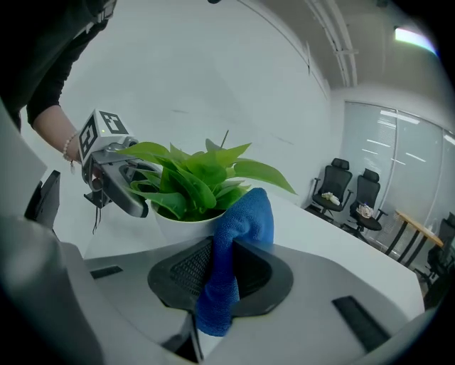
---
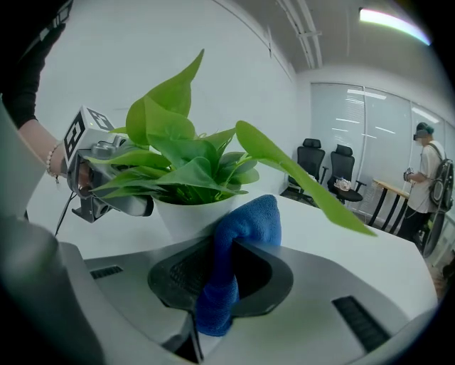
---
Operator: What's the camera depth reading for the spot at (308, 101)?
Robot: about 151 centimetres
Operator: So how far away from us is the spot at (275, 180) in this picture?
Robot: about 152 centimetres
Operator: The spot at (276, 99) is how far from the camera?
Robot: about 103 centimetres
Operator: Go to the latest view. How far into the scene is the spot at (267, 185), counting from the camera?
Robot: about 136 centimetres
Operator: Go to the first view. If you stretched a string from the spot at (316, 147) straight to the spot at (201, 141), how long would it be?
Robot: about 166 centimetres
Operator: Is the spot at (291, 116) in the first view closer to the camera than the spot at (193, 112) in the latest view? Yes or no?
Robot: no
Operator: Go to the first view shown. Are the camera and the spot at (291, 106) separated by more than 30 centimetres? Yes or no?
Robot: yes
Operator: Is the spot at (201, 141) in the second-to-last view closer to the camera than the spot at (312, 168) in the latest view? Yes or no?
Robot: yes
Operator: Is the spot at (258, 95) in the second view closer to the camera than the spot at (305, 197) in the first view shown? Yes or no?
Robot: yes
